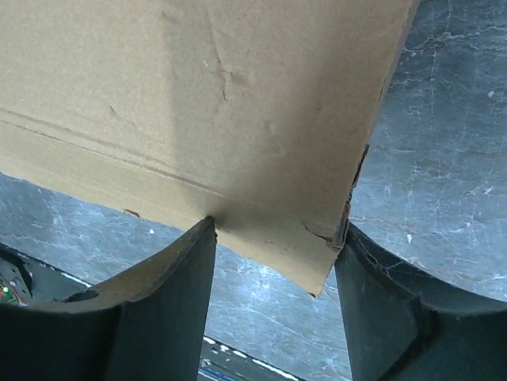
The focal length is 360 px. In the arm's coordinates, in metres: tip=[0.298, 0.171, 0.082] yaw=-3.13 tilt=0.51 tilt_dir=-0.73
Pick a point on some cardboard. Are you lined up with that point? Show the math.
Cardboard: pixel (173, 92)
Going straight down, the gripper lands at: (273, 227)
Offset right in the image ≈ -0.024 m
Offset up in the image ≈ 0.059 m
Image right, in the arm's axes = (cos(yaw), sin(yaw)) = (cos(-3.13), sin(-3.13)) = (-1.000, -0.012)
Image up, in the arm's axes = (-sin(yaw), cos(yaw)) = (0.012, -1.000)
Move = offset right × image right + offset up × image up = -0.024 × (-1.000, -0.012) + 0.059 × (0.012, -1.000) = (0.025, -0.059) m
Goal = tip + move = (0.298, 0.171) + (0.025, -0.059) = (0.323, 0.112) m
Distance to move = √(0.025² + (-0.059)²) = 0.064 m
Lined up (within 0.02 m)? 0.064 ≥ 0.02, so no
